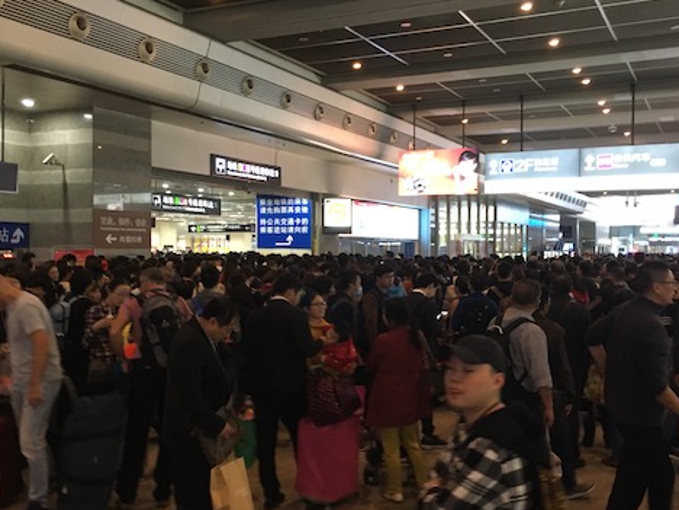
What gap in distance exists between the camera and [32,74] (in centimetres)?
931

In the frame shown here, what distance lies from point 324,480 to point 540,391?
5.49ft

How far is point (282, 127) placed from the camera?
1367cm

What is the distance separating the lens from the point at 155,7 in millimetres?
10636

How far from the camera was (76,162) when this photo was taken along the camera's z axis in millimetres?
11626

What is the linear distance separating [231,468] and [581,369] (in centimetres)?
339

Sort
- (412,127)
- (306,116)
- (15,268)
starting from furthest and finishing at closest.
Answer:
1. (412,127)
2. (306,116)
3. (15,268)

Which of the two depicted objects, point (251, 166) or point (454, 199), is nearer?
point (251, 166)

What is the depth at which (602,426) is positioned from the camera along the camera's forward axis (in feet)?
22.3

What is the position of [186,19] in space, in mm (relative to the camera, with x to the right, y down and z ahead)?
(-2418, -3719, 11077)

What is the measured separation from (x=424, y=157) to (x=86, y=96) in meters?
7.89

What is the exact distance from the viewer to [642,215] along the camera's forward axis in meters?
42.9

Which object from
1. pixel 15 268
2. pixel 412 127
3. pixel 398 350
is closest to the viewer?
pixel 398 350

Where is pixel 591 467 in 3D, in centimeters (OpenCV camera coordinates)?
(221, 186, 598)

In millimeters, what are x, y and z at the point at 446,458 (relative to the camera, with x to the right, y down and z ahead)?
(356, 677, 2291)

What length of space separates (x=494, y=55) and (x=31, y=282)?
33.3 feet

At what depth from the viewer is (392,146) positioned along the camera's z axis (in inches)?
709

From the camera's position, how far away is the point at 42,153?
11995 millimetres

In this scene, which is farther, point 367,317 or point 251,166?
point 251,166

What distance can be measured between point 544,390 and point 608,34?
9303 mm

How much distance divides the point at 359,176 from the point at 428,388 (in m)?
15.7

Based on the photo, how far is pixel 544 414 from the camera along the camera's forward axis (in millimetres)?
4411

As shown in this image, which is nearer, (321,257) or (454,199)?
(321,257)
